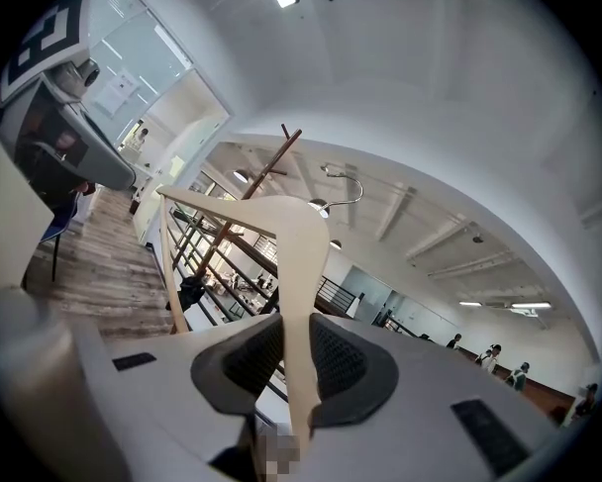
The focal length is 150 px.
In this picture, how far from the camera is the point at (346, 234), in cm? About 627.6 cm from the camera.
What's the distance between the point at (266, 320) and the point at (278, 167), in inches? That's roughly 219.2 in.
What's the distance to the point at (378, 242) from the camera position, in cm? The camera is 581.6 cm from the point at (378, 242).
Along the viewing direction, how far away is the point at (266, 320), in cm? That's 9.6 cm.
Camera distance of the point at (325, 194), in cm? It's about 533.2 cm away.
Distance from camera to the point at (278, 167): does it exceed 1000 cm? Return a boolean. False
